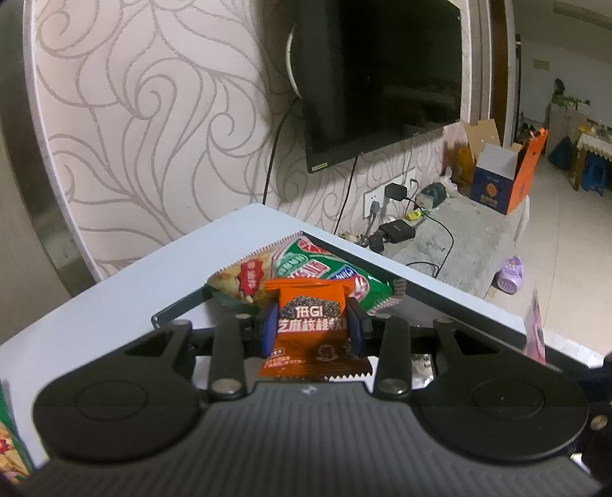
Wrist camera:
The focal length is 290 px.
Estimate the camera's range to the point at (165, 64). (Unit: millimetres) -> The camera is 355 mm from the point at (165, 64).
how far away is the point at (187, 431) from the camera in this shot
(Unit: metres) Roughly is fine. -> Roughly 0.04 m.
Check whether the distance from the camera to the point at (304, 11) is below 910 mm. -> Yes
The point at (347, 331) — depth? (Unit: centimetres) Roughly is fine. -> Around 13 cm.
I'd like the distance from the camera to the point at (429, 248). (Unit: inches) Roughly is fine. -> Maybe 35 in.
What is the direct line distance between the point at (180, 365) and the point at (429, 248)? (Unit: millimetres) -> I get 930 mm.
